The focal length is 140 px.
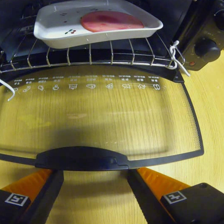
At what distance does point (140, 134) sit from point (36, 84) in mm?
166

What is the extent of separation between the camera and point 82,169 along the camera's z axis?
4.58 inches

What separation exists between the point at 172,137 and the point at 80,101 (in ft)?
0.448

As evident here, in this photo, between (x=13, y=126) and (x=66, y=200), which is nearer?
(x=66, y=200)

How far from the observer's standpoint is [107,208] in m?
0.132

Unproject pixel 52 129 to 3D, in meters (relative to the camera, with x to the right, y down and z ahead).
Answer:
(-0.074, 0.025, 0.159)

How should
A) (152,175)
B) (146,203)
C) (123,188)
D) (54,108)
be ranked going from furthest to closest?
(54,108) → (123,188) → (152,175) → (146,203)

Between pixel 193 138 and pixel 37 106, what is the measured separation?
231 millimetres

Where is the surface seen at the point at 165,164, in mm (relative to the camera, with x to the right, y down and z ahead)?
(74, 80, 163)

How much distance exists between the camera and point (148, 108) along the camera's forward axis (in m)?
0.184

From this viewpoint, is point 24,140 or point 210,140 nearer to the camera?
point 24,140

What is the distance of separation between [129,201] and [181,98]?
18.4cm

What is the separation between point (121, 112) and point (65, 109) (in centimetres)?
7.3

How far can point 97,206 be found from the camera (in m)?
0.132

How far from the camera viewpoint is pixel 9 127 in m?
0.151

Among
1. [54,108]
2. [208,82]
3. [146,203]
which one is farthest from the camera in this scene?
[208,82]

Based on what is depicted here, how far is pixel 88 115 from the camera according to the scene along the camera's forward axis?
0.562 ft

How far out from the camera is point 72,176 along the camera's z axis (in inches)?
5.64

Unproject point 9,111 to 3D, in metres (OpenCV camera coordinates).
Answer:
(-0.147, -0.001, 0.159)

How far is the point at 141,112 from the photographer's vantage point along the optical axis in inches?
7.13

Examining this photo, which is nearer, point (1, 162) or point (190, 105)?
point (1, 162)

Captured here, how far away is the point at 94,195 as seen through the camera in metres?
0.137

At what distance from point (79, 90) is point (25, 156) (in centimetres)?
12.5
